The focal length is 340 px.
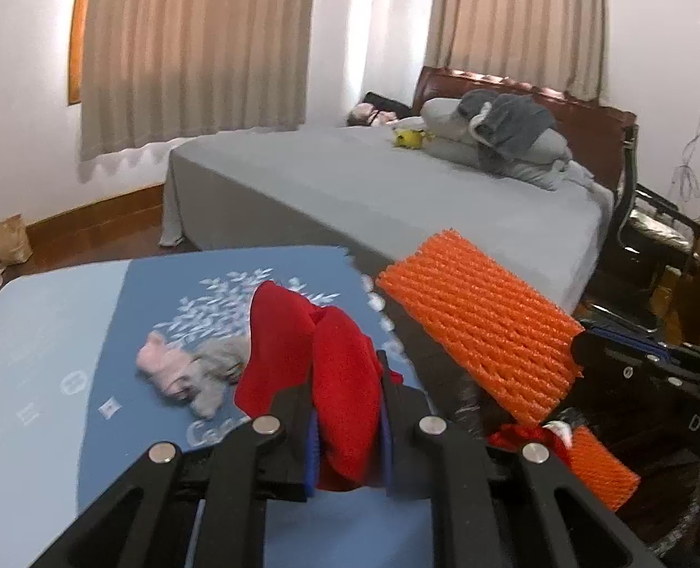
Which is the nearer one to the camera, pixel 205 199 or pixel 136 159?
pixel 205 199

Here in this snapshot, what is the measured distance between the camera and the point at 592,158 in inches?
69.42

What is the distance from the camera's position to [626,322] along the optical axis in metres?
1.259

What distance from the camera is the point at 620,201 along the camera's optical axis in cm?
136.3

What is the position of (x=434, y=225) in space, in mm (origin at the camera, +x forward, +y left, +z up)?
(756, -195, 135)

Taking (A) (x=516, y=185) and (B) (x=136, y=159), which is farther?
(B) (x=136, y=159)

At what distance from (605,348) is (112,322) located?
44.5 cm

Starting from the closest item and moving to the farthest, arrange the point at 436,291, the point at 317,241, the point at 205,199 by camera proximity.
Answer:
the point at 436,291
the point at 317,241
the point at 205,199

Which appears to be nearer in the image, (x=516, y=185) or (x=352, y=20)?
(x=516, y=185)

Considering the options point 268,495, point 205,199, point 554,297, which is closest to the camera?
point 268,495

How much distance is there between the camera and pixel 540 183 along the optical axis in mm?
1311

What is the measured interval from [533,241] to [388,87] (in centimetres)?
273.0

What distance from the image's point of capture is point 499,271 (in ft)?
0.642

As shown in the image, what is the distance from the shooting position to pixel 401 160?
140.0cm

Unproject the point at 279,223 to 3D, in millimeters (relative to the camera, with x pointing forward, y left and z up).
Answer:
(920, 197, 169)

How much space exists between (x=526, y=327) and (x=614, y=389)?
34.2cm

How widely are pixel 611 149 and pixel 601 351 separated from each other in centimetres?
241.6

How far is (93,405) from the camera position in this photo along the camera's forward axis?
0.229 m

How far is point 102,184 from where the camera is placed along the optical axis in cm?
160.7

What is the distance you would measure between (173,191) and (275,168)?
0.788 meters

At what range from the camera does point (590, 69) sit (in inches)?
60.18

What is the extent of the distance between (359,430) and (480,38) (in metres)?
2.898

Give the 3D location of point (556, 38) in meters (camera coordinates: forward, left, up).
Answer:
(1.569, -1.456, 1.726)
